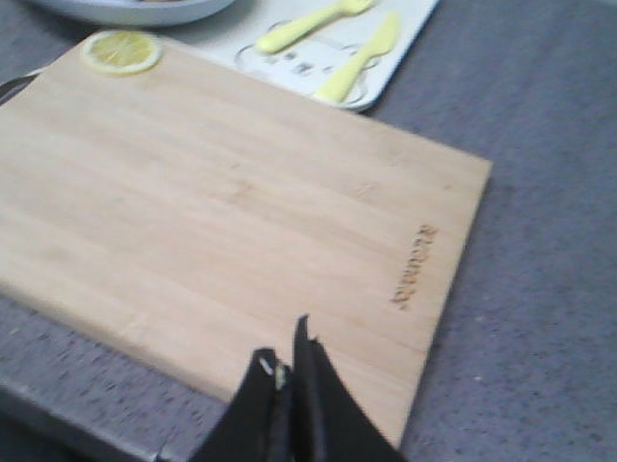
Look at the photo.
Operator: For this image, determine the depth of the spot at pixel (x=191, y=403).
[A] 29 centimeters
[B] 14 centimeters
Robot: A
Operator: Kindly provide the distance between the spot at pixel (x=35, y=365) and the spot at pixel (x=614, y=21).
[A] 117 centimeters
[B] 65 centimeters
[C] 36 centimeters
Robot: B
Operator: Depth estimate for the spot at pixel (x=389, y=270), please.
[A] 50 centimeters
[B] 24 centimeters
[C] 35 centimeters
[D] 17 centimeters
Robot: C
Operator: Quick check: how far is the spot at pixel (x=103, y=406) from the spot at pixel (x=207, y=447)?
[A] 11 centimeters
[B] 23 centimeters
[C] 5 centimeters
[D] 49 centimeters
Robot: B
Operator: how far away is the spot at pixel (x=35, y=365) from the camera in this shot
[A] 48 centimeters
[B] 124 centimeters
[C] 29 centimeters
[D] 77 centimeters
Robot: C
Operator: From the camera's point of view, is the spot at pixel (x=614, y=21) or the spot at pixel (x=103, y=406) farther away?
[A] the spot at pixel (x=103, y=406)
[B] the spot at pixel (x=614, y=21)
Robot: B
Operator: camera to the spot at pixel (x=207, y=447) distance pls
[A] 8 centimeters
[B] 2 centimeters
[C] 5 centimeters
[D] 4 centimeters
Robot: A
